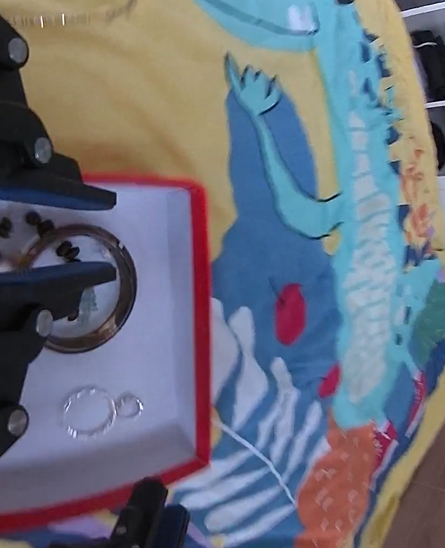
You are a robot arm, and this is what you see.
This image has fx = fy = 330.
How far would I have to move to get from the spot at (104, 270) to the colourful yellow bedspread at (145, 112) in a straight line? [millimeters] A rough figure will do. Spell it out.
One hundred thirty-seven millimetres

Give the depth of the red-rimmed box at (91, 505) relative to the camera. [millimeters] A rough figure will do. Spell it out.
One hundred sixty-six millimetres

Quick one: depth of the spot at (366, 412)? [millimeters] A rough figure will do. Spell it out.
Four hundred eighty-seven millimetres

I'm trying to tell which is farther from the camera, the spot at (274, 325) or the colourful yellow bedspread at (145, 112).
The spot at (274, 325)

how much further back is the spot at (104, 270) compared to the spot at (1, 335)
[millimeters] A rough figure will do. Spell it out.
Forty-eight millimetres

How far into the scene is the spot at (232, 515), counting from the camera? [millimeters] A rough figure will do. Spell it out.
Two hundred ninety-four millimetres

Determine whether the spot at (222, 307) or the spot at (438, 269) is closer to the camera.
The spot at (222, 307)

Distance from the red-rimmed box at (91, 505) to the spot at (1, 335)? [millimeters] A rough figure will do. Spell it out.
One hundred seventy-nine millimetres

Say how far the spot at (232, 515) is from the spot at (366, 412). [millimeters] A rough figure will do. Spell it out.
Three hundred millimetres

